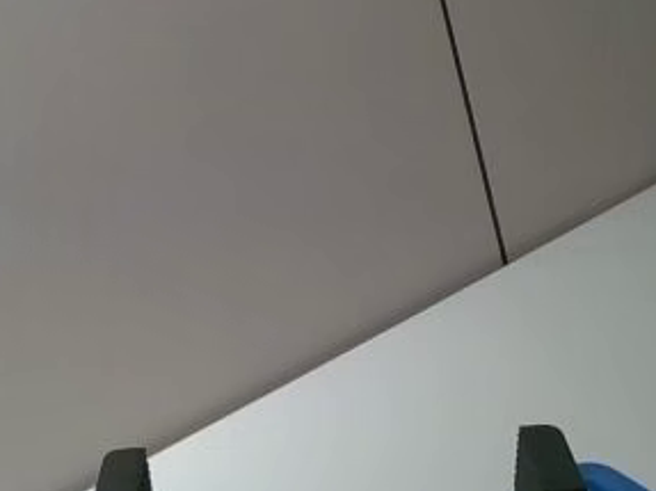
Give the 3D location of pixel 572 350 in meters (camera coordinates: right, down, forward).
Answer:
(0.146, 0.062, 0.554)

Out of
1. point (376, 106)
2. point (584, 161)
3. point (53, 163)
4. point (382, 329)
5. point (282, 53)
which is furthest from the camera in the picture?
point (584, 161)

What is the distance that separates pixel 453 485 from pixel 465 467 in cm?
1.4

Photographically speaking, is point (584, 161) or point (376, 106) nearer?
point (376, 106)

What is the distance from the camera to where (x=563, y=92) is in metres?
0.666

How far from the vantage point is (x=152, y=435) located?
0.567m

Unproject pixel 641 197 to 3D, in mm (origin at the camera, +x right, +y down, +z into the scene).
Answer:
(244, -38, 713)

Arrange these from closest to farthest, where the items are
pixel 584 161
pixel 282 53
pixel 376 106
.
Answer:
1. pixel 282 53
2. pixel 376 106
3. pixel 584 161

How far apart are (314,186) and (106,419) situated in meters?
0.193

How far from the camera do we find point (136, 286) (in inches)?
21.18

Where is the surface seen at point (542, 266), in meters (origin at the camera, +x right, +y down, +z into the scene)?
(0.153, 0.014, 0.654)

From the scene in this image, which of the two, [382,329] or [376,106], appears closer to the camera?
[376,106]

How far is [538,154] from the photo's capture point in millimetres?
668

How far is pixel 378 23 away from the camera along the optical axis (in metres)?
0.578

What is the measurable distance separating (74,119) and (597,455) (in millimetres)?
329

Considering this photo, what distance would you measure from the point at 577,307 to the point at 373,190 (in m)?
0.151

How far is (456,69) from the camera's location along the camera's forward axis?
2.020 feet

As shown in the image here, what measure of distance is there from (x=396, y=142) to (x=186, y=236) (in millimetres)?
157

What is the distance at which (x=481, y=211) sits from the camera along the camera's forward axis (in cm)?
65.4

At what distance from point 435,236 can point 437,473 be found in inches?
7.86

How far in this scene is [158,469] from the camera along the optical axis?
54.5 centimetres

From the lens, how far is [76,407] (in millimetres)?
538
